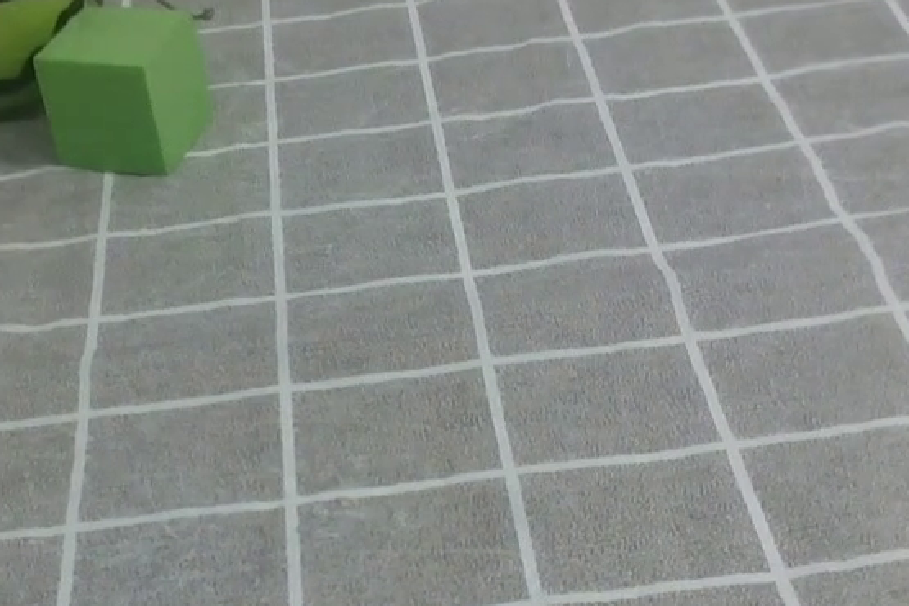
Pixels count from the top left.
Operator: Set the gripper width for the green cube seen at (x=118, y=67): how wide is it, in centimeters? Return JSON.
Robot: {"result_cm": 4.9}
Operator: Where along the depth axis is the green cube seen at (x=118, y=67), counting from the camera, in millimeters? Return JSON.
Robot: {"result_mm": 407}
